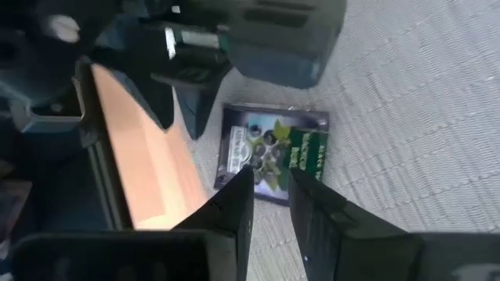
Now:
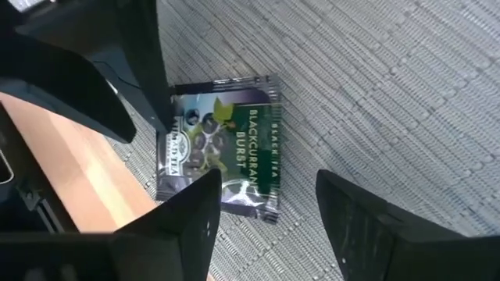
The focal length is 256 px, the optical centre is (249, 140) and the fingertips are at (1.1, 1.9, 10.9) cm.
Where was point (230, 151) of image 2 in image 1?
[284, 160]
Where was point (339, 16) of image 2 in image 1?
[394, 109]
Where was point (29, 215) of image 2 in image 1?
[77, 148]
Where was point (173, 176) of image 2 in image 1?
[232, 173]
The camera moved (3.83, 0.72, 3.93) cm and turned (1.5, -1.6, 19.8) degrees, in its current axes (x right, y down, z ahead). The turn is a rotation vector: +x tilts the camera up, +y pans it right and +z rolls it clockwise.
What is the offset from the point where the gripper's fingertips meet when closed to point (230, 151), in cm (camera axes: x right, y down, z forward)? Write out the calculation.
Match in image 1: (284, 160)
Lens distortion: small
Corrected for the turn = (284, 160) rotated by (-1.5, 1.6, -19.8) degrees = (297, 152)
Shift in x = 297 − 230 = 67 px
Pixels from centre = 297 − 249 = 48 px
Depth = (focal length × move right − pixels from centre × move ahead) / shift = (256 × 3.83 − 48 × 3.93) / 67 = (980.48 − 188.64) / 67 = 791.84 / 67 = 11.8 cm
Right of the camera = (x − centre x) × depth / focal length = (230 − 249) × 11.8 / 256 = -0.9 cm
Down from the camera = (y − centre y) × depth / focal length = (151 − 140) × 11.8 / 256 = 0.5 cm
Offset = (right, down, depth) − fingertips = (-0.9, 0.5, 11.8) − (1.1, 1.9, 10.9) = (-2.0, -1.4, 0.9) cm
Between the fingers? maybe
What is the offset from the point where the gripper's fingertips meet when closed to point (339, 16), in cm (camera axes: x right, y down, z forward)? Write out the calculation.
Match in image 1: (394, 109)
Lens distortion: small
Corrected for the turn = (394, 109) rotated by (-1.5, 1.6, -19.8) degrees = (384, 66)
Shift in y = 66 − 16 = 50 px
Pixels from centre = 66 − 140 = -74 px
Depth = (focal length × move down − pixels from centre × move ahead) / shift = (256 × 0.72 − (-74) × 3.93) / 50 = (184.32 − (-290.82)) / 50 = 475.14 / 50 = 9.5 cm
Right of the camera = (x − centre x) × depth / focal length = (339 − 249) × 9.5 / 256 = 3.3 cm
Down from the camera = (y − centre y) × depth / focal length = (16 − 140) × 9.5 / 256 = -4.6 cm
Offset = (right, down, depth) − fingertips = (3.3, -4.6, 9.5) − (1.1, 1.9, 10.9) = (2.2, -6.5, -1.4) cm
Between the fingers? no
